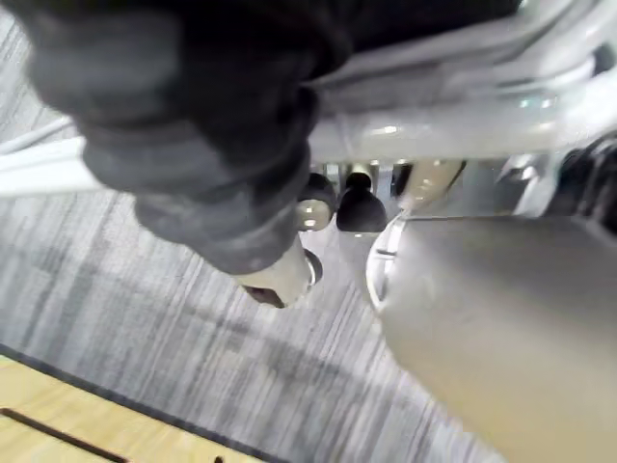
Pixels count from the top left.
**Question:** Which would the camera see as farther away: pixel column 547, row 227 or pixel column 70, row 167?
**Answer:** pixel column 547, row 227

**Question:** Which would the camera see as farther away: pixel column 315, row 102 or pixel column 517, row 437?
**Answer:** pixel column 517, row 437

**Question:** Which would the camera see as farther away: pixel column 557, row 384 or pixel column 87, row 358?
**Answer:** pixel column 87, row 358

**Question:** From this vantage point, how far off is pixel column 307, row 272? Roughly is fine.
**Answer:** 109 mm

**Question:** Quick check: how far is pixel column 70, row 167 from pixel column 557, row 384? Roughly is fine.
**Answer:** 171 mm

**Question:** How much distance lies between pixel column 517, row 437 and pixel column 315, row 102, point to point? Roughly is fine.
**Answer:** 145 mm

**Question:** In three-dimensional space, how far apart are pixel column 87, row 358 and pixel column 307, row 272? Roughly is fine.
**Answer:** 732 mm

